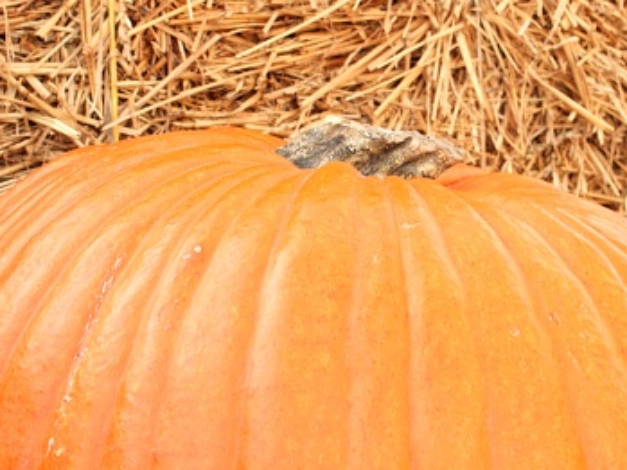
Prompt: What's the camera's distance to the pumpkin stem at 370,149 in m? Return JSON.
Response: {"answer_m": 0.880}

Prompt: What depth would a depth sensor at the camera report for pixel 180,449 in m? Return JSON.
Response: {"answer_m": 0.729}

Prompt: Depth comparison between pixel 40,108 and pixel 97,452: which is farther? Return JSON.
Response: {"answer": "pixel 40,108"}

Prompt: Estimate depth: pixel 320,191. (in m) Return JSON.
Response: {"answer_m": 0.793}

Prompt: Find the real distance, not the image one, between pixel 40,108 and the pumpkin stem at 370,149. (in m) Return JSON.
Response: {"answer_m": 0.350}

